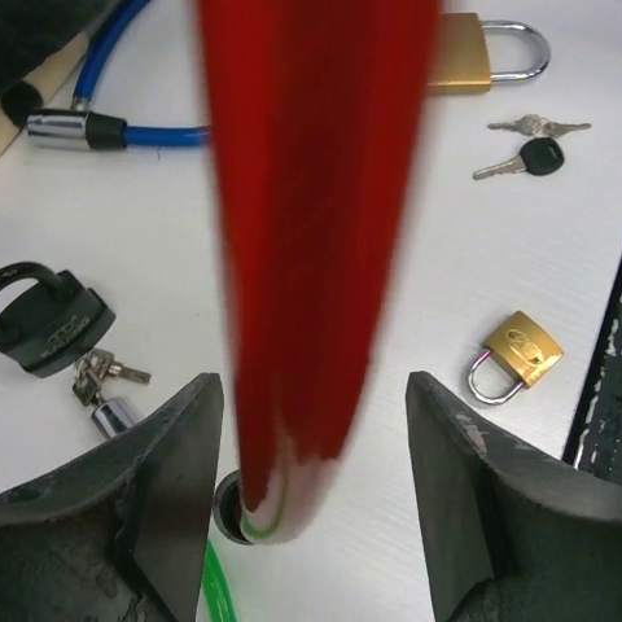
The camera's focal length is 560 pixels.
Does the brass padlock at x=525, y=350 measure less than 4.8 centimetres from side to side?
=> Yes
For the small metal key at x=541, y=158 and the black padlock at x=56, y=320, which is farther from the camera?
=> The small metal key
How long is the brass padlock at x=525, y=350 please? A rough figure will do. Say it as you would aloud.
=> Six centimetres
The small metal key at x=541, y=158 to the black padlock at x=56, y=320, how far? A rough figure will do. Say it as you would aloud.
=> Thirty-two centimetres
